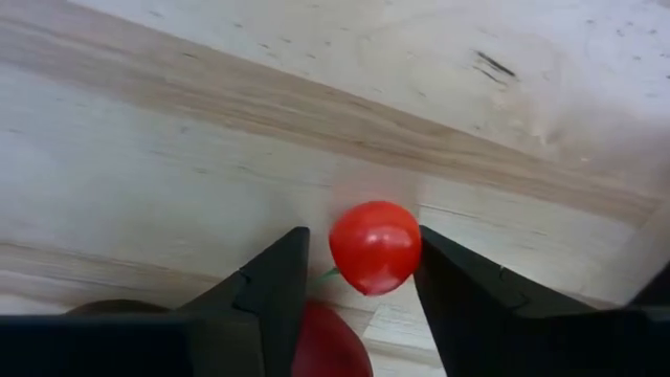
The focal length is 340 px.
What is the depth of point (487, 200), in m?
0.104
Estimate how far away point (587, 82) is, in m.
0.089
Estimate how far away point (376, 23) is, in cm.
7.9
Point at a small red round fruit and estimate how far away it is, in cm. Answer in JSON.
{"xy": [375, 234], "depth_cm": 8.8}
